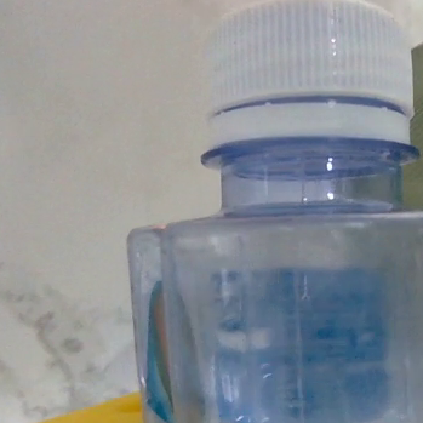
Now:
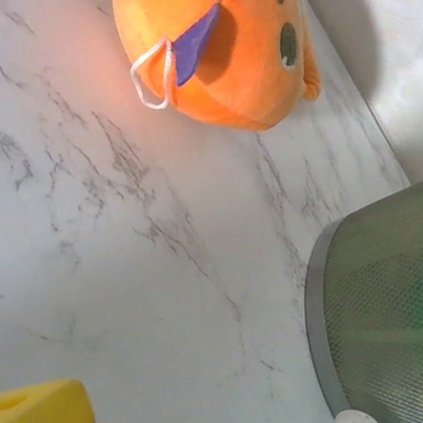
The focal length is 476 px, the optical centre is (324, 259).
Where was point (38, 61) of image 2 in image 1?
out of view
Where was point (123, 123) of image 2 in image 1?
out of view
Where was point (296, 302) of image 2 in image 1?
hidden
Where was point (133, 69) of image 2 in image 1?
out of view
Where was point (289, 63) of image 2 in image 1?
out of view
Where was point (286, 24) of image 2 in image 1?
out of view
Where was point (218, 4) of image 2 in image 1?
out of view
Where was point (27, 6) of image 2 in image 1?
out of view
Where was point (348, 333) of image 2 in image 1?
hidden
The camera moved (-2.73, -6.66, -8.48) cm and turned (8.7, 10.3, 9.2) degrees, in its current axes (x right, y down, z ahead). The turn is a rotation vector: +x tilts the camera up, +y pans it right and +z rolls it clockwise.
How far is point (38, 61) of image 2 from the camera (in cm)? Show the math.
Same point in image 1: out of view, so can't triangulate
Estimated depth: about 21.4 cm
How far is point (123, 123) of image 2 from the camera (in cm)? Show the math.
Same point in image 1: out of view, so can't triangulate
Estimated depth: about 24.5 cm
